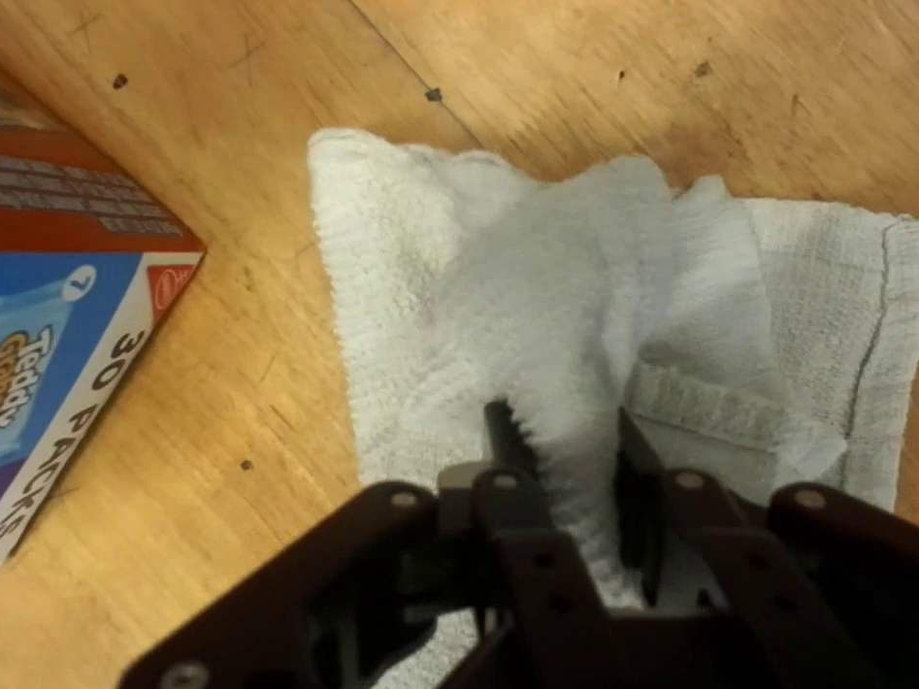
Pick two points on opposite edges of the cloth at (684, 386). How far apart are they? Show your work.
True span: about 16.6 cm
Edge pixels: (342, 354), (906, 408)
Span in the image = sqrt((906 - 342)^2 + (408 - 354)^2) = 567 px
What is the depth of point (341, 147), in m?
0.207
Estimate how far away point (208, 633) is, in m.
0.089
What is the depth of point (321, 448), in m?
0.257
